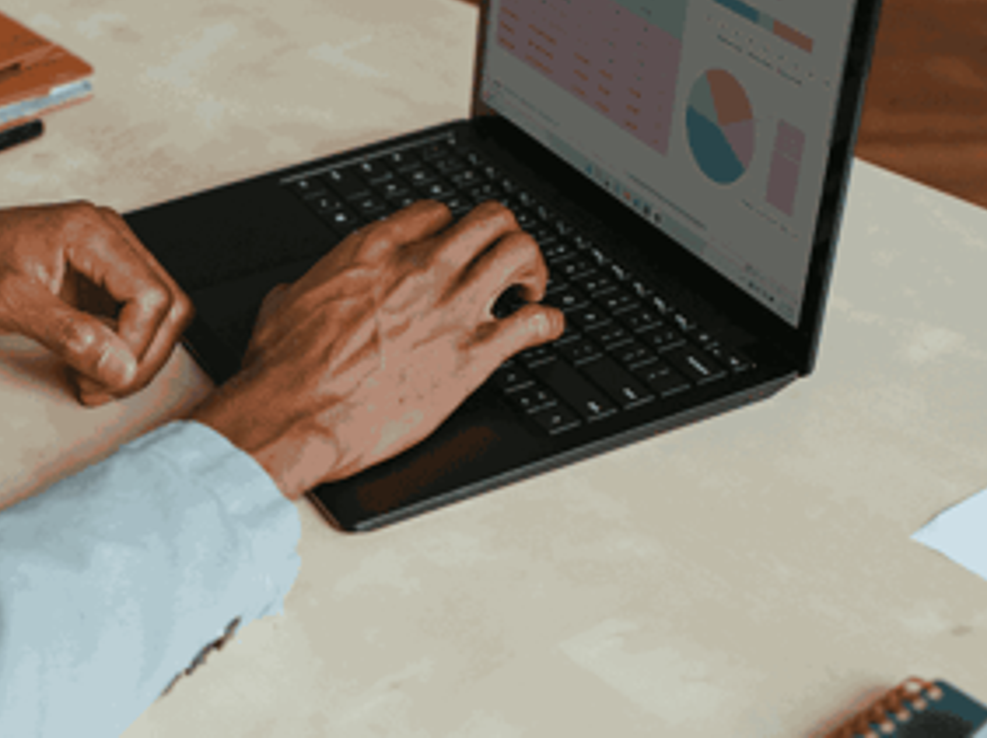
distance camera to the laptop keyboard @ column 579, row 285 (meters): 0.828
